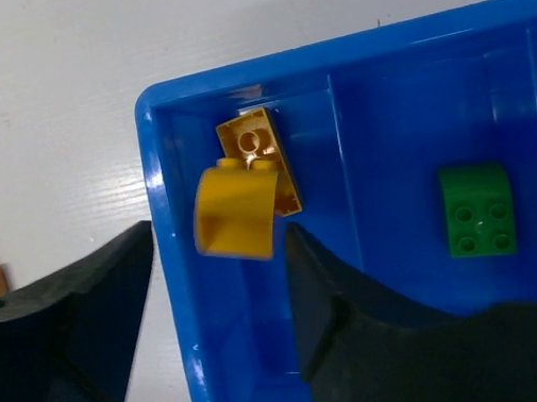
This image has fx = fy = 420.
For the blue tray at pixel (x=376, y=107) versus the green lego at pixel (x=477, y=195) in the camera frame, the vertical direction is up.
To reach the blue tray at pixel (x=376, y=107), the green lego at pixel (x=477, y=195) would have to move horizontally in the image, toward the left.
